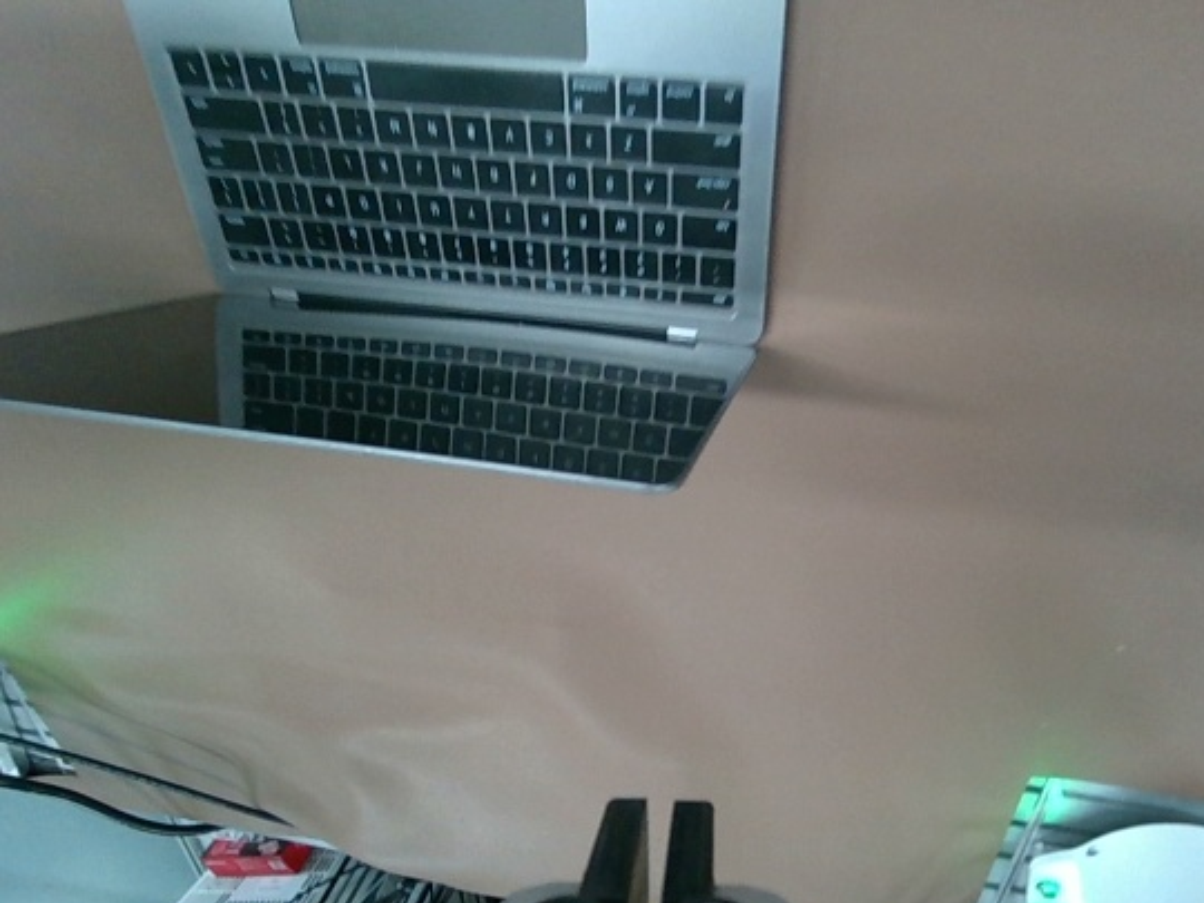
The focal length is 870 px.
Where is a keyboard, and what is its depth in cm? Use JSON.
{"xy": [522, 179], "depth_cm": 40.6}
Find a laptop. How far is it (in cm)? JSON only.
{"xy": [482, 217], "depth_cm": 42.0}
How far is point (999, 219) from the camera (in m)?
0.389
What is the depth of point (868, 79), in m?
0.365
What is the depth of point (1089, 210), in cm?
38.0
